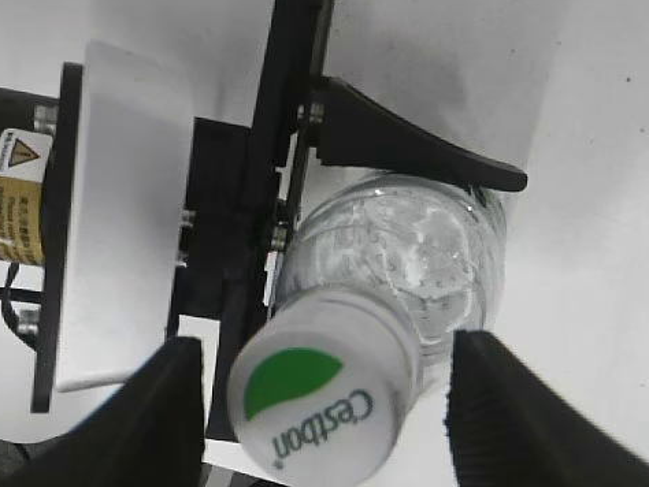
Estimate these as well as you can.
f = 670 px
Prompt: Let me know the depth of pixel 370,482. Tell me briefly.
Response: 349 mm, roughly.

Prompt: How far is pixel 370,482 from pixel 399,190? Tell me briefly.
Response: Somewhere around 221 mm.

Prompt: Is it pixel 171,96 or the cap near 319,398 that's farther from the camera? Tell me briefly.
Response: Pixel 171,96 is farther.

Prompt: From this vantage point, how far off is pixel 510,122? Tell me briefly.
Response: About 269 mm from the camera.

Prompt: Estimate the distance from the camera to pixel 399,190. Tell me briefly.
Response: Approximately 177 mm.

Prompt: What's the distance from my viewpoint to pixel 404,482? Tell me briefly.
Response: I'd say 343 mm.

